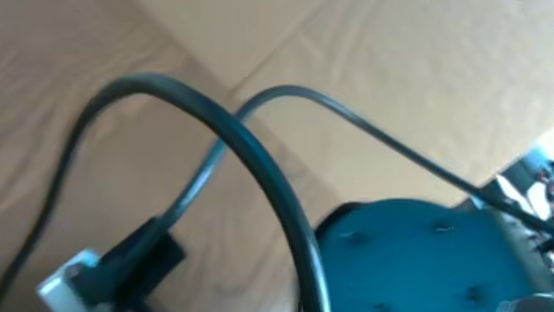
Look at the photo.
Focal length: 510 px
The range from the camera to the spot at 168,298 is 46.1 cm.
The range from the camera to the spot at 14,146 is 46.0 cm.
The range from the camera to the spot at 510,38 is 74.6 cm.
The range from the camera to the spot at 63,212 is 44.6 cm.
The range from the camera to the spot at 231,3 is 80.9 cm.
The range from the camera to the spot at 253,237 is 62.7 cm.
